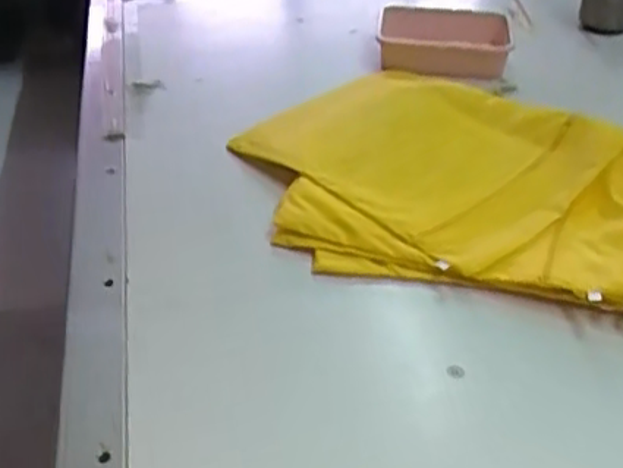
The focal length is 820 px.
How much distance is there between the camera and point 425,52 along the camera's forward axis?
42.19 inches

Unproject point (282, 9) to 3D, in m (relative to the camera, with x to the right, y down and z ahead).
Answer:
(-0.051, -0.391, 1.433)

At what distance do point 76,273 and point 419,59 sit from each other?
563 mm

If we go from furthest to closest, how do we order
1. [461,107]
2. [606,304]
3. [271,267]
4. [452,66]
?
1. [452,66]
2. [461,107]
3. [271,267]
4. [606,304]

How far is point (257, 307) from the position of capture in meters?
0.695

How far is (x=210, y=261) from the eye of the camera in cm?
73.0

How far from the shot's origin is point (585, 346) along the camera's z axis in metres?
0.662

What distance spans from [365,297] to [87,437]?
261 millimetres

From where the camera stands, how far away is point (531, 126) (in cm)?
90.7

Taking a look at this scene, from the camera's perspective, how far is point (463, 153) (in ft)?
2.848

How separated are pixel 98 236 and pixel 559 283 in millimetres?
420

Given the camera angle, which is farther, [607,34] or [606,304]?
[607,34]

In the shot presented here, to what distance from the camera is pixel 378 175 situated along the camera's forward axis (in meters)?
0.816

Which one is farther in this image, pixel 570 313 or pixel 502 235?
pixel 502 235

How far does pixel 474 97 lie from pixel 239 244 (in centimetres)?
36.3

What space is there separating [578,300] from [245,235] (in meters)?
0.295

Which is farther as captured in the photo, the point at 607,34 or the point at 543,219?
the point at 607,34

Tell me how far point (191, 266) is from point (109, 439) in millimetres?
196

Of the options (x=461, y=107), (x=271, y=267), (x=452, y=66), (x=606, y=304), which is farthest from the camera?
(x=452, y=66)

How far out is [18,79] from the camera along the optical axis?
92.38 inches

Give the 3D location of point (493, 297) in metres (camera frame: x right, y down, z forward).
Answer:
(0.153, 0.053, 0.697)

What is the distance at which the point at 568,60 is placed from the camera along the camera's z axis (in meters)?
1.084

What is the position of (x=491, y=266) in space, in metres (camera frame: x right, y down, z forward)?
(0.158, 0.028, 0.724)
